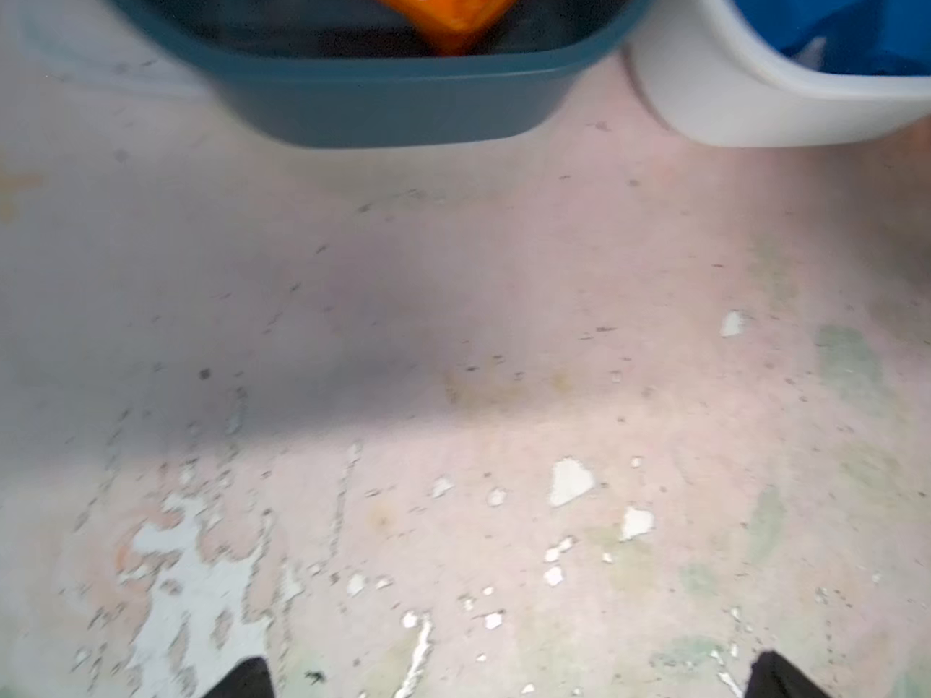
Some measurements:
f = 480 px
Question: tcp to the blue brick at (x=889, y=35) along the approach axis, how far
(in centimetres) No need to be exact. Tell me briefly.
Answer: 16 centimetres along the approach axis.

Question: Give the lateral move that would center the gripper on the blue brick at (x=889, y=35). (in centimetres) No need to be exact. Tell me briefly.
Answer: Maybe 15 centimetres to the right.

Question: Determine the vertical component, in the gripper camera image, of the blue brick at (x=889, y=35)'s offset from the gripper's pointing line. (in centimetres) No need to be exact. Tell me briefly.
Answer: Moving 12 centimetres up aligns it.

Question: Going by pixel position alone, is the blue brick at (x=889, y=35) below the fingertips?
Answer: No.

